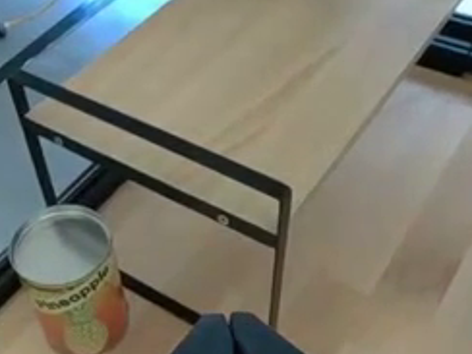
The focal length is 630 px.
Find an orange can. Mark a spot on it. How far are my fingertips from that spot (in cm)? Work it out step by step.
Where the fingertips would meet: at (222, 339), depth ≈ 11.0 cm
Orange can: at (62, 254), depth ≈ 41.4 cm
Forward = object depth - fingertip depth = 41.4 - 11.0 = 30.4 cm
Right of the fingertips ≈ -7.7 cm
Down from the fingertips ≈ -0.3 cm
Distance = √(forward² + right² + down²) = √(30.4² + (-7.7)² + (-0.3)²) = 31.4 cm
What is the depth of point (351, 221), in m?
0.536
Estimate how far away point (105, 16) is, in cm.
231.9
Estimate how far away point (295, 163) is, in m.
0.380
